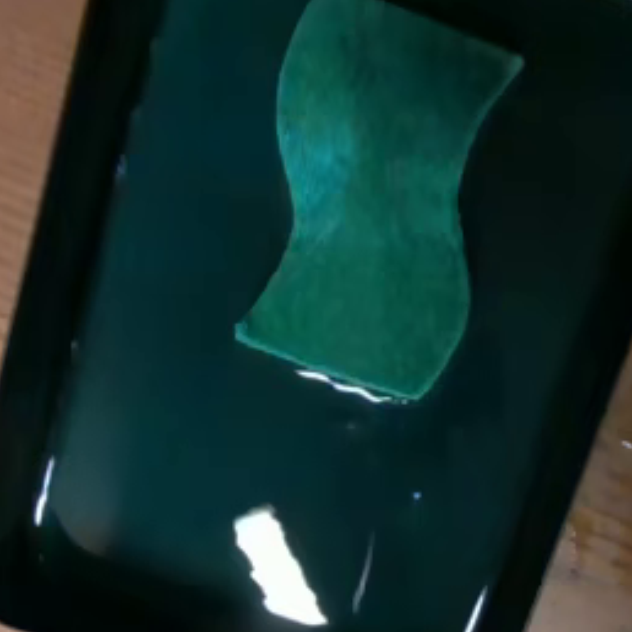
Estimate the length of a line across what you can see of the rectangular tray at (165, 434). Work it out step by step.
Actual span ≈ 18.9 cm
Edges: (45, 193), (615, 372)
Apparent span = √((615 − 45)² + (372 − 193)²) = 597 px
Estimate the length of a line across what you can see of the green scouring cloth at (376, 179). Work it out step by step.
Actual span ≈ 11.3 cm
Edges: (335, 377), (411, 15)
Apparent span = √((411 − 335)² + (377 − 15)²) = 370 px
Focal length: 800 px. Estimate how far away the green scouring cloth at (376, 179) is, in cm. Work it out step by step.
Distance from the camera = focal length × actual span ÷ apparent span = 800 × 11.3 ÷ 370 = 24.4 cm
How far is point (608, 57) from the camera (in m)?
0.266
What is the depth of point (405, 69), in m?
0.242
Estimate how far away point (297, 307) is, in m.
0.258
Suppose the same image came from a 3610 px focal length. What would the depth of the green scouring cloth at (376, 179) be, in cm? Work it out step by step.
Distance from the camera = focal length × actual span ÷ apparent span = 3610 × 11.3 ÷ 370 = 110.3 cm
